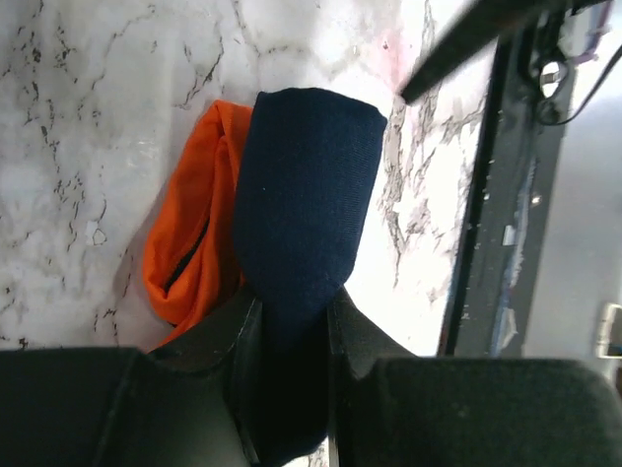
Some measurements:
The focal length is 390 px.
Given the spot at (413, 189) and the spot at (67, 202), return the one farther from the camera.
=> The spot at (413, 189).
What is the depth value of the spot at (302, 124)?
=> 4.1 inches.
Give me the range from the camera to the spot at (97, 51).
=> 4.4 inches.
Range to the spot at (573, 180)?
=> 15.4 inches.
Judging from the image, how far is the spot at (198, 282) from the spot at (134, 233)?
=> 1.0 inches.
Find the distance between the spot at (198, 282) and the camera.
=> 5.0 inches.
